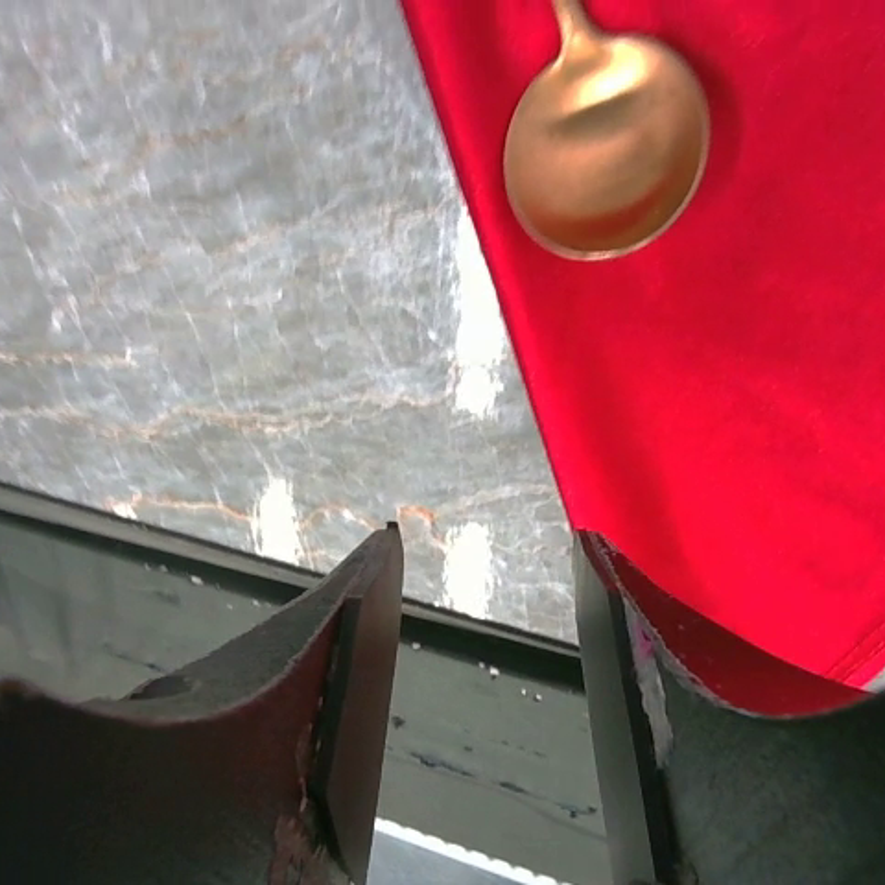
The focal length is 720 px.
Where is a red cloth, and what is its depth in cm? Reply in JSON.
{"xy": [814, 404], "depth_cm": 19.2}
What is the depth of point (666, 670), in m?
0.08
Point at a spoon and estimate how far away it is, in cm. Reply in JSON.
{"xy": [607, 129], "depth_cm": 16.0}
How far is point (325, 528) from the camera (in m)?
0.27
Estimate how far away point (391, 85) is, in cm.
19.0
